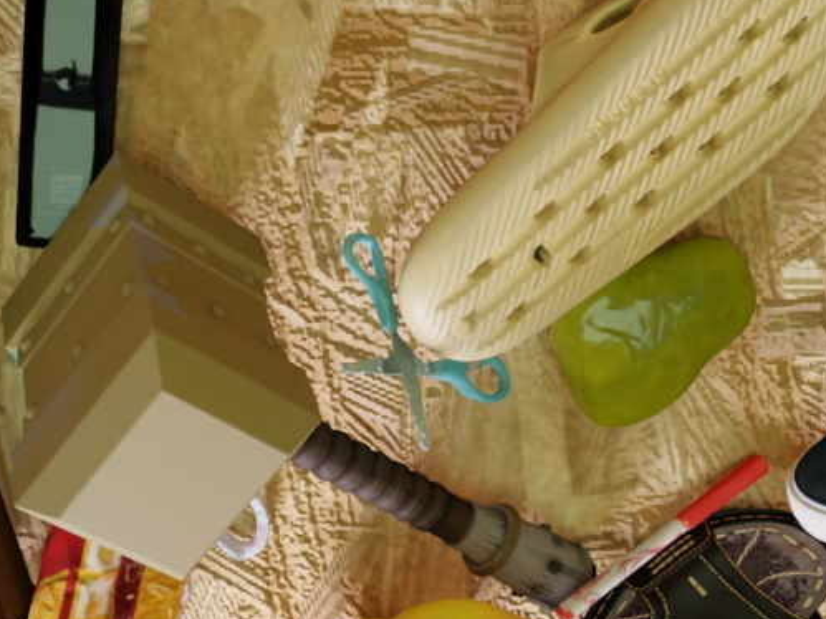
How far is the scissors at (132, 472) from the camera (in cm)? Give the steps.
Edge pixels: (56, 395), (219, 538)
True size parallel to the image plane ≈ 11.5 cm
Size in the image = √((219 − 56)² + (538 − 395)²) = 217 px
Focal length ≈ 1520 px
Depth = focal length × true size / size in the image = 1520 × 11.5 / 217 = 80.6 cm
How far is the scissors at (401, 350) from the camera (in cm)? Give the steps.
Edge pixels: (343, 239), (500, 402)
True size parallel to the image plane ≈ 11.1 cm
Size in the image = √((500 − 343)² + (402 − 239)²) = 226 px
Depth = focal length × true size / size in the image = 1520 × 11.1 / 226 = 74.7 cm
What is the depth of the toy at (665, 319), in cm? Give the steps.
Edge pixels: (569, 393), (749, 267)
True size parallel to the image plane ≈ 11.1 cm
Size in the image = √((749 − 569)² + (393 − 267)²) = 220 px
Depth = focal length × true size / size in the image = 1520 × 11.1 / 220 = 76.7 cm
